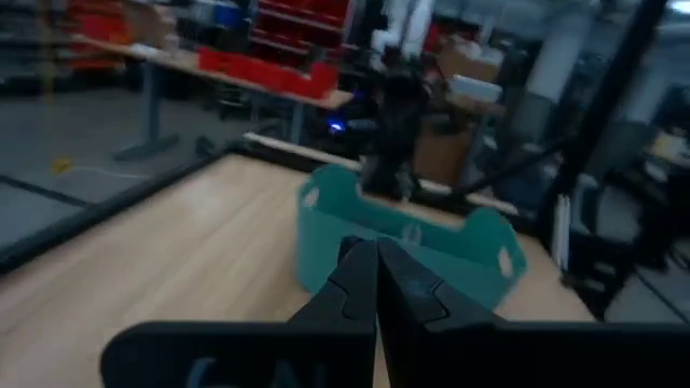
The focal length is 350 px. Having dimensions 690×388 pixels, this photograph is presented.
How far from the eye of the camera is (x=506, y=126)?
298.1 cm

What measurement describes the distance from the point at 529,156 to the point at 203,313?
0.67m

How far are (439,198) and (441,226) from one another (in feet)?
0.85

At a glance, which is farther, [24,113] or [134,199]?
[24,113]

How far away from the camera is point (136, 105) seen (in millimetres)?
3796

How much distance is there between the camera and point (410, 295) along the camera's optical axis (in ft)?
0.23

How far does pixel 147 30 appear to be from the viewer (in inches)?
102.00

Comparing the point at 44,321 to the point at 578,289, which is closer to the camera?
the point at 44,321

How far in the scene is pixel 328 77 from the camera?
223.9 centimetres

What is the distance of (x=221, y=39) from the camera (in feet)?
12.26

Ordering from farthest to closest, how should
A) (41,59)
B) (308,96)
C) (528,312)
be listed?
(41,59)
(308,96)
(528,312)

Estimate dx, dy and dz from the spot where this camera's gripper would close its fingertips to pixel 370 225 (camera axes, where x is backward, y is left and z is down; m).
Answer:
(-0.456, -0.026, 0.027)

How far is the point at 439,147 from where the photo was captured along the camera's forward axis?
239.1 centimetres

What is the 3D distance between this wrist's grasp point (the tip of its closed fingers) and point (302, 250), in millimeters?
325

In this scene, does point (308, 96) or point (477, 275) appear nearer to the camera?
point (477, 275)

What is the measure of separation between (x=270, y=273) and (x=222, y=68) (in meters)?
2.15

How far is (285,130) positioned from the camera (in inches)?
150.30

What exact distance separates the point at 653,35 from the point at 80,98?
4.44m

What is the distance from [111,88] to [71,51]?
83.9 centimetres

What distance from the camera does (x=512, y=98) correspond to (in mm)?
2951

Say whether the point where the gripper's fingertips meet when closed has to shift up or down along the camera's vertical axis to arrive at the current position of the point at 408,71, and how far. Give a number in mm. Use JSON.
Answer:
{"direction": "up", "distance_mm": 235}

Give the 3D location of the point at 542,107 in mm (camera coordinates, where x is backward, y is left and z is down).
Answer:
(-3027, -1705, -789)

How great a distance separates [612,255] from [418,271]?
89.5 cm

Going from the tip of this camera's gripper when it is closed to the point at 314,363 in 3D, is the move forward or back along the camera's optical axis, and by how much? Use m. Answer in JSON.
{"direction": "back", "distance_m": 0.075}

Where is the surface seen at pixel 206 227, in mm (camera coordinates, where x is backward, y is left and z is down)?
(-519, 211, 45)

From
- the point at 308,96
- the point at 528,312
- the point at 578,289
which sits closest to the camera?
the point at 528,312

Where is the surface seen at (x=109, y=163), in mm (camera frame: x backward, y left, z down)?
(-2445, 1684, -242)
